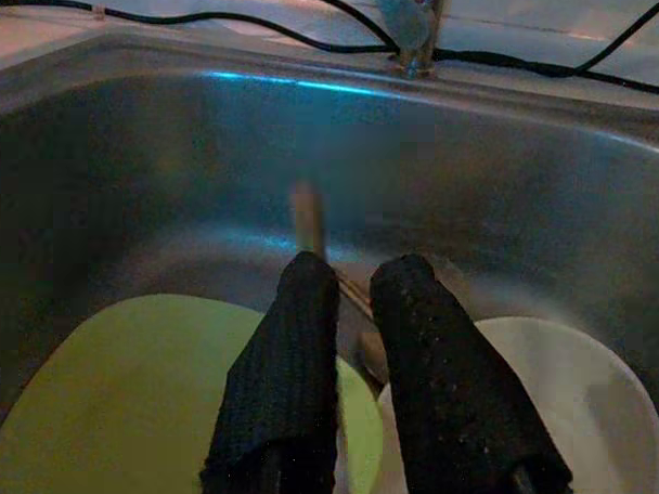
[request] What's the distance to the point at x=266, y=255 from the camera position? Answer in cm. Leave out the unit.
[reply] 40.4
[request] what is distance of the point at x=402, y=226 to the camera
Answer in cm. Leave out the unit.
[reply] 38.3
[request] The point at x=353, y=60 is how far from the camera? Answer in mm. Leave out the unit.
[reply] 373
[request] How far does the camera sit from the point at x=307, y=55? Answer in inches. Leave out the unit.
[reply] 14.9
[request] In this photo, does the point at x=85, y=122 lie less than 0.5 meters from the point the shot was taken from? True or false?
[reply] true
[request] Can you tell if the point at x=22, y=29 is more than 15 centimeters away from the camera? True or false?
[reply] true
